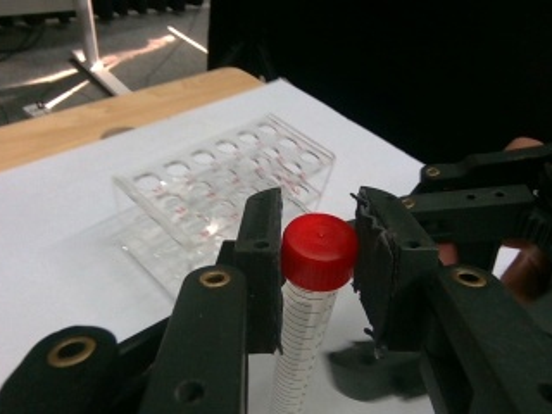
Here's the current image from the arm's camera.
**Distance between the red cap located at (318, 252) and the surface at (266, 76) please
[inches]**
around 59.6 inches

**Work out how far the red cap located at (318, 252) is from the camera's viewpoint. [inches]**
around 3.6 inches

**How far from the surface at (506, 232) is the surface at (254, 314), in inches?**
around 4.7 inches

